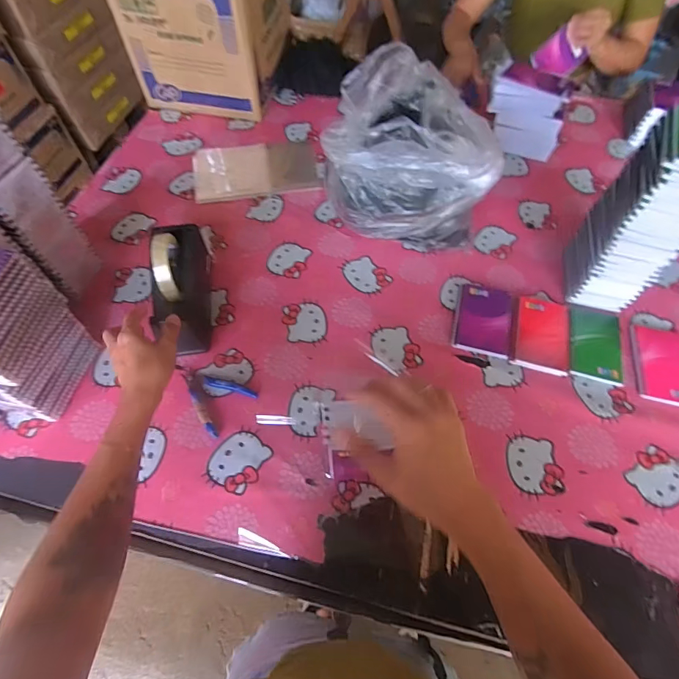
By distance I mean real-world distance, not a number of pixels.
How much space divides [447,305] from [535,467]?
28.9 cm

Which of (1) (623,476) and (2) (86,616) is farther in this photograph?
(1) (623,476)

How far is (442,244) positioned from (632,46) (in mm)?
858

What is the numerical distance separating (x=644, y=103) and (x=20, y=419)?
1.365m

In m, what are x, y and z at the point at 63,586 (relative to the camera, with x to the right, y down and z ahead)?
(-0.229, 0.206, 0.342)

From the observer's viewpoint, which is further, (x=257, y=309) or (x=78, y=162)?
(x=78, y=162)

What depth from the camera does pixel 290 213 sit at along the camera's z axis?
0.838 m

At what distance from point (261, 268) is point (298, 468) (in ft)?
1.211

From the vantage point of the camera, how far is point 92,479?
40.3cm

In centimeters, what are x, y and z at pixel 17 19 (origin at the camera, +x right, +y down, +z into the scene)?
(-136.5, -135.9, 175.1)

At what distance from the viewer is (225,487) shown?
1.832 feet

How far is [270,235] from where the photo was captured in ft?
2.641

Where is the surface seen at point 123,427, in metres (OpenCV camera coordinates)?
(-0.229, 0.093, 0.437)

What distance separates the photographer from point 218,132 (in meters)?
0.990

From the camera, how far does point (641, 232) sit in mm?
564

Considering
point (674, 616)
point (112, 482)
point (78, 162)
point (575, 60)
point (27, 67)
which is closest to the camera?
point (112, 482)

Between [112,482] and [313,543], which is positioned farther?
[313,543]

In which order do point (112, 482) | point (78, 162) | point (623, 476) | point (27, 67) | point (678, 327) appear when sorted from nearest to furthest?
point (112, 482) < point (623, 476) < point (678, 327) < point (27, 67) < point (78, 162)

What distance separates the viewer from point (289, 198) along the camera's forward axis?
2.825 feet

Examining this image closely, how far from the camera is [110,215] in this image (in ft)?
2.698

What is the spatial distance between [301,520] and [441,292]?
44.0 cm

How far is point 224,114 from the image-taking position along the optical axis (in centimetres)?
102.1

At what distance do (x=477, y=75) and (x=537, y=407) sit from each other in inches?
34.68
